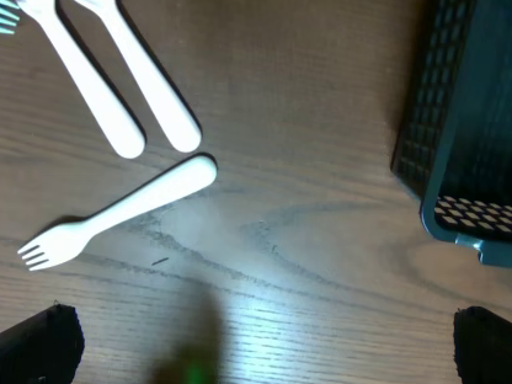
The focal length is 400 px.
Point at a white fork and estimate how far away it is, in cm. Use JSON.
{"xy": [59, 243], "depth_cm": 29.1}
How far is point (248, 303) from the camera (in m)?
0.319
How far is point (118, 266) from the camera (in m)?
0.304
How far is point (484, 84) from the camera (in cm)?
28.8
